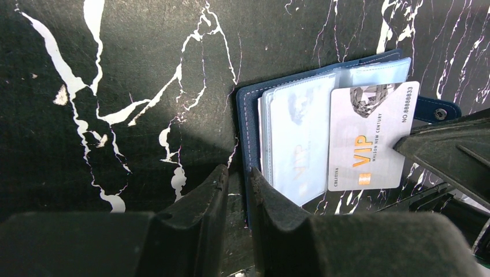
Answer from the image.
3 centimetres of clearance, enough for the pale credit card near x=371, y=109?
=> no
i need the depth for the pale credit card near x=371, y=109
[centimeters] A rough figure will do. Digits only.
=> 17
